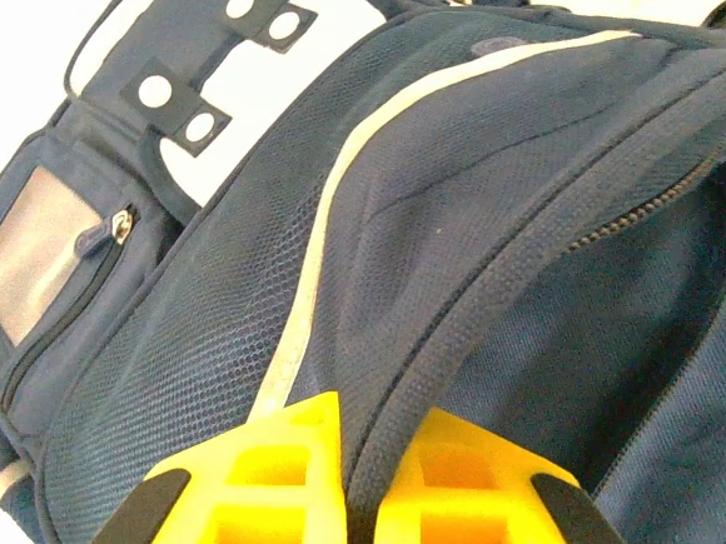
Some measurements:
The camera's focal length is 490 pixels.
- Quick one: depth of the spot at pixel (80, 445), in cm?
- Around 16.0 cm
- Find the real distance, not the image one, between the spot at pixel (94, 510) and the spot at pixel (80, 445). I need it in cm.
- Around 2.2 cm
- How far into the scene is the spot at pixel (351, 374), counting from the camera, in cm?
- Around 7.6 cm
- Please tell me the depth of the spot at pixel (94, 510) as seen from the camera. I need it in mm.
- Around 148 mm
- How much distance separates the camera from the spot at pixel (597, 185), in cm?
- Around 7.0 cm
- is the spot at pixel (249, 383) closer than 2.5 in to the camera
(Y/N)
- N
